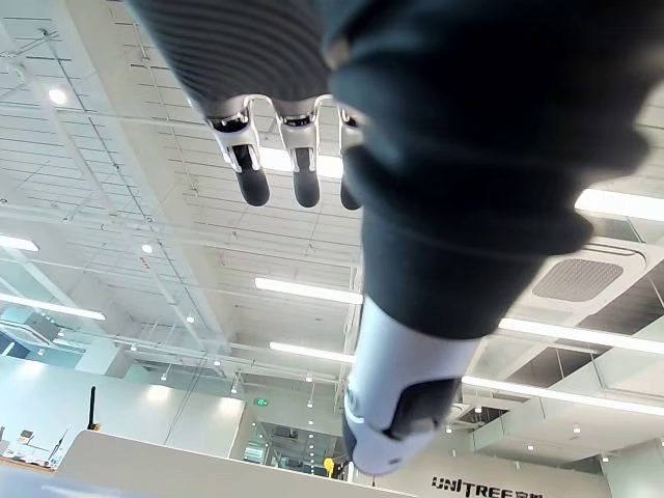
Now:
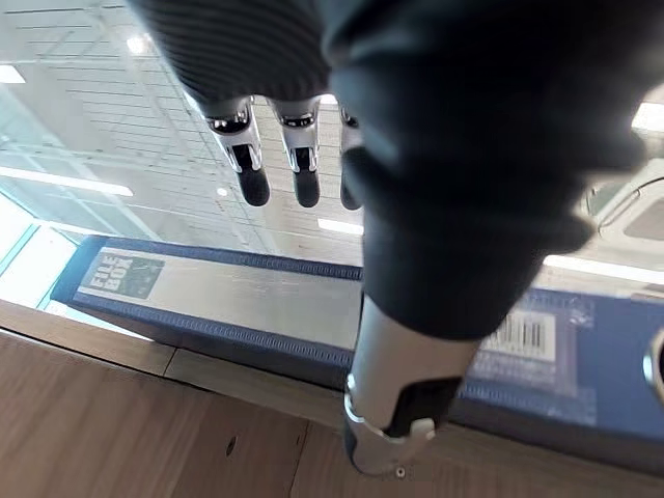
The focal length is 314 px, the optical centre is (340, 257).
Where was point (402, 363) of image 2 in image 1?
on the gripper
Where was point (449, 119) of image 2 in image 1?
on the gripper
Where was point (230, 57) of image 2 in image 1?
on the gripper
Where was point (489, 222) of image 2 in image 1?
on the gripper
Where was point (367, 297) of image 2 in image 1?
on the gripper
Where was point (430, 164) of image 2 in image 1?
on the gripper
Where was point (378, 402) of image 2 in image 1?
on the gripper
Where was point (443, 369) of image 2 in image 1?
on the gripper
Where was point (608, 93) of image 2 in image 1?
on the gripper
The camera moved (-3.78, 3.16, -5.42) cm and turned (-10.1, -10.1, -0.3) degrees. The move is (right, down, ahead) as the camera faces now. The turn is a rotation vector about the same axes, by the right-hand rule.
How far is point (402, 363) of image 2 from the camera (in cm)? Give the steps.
Same point in image 1: it moves with the camera, so can't triangulate
Depth: about 6.9 cm
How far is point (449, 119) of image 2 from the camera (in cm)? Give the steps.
Same point in image 1: it moves with the camera, so can't triangulate
Depth: about 4.3 cm
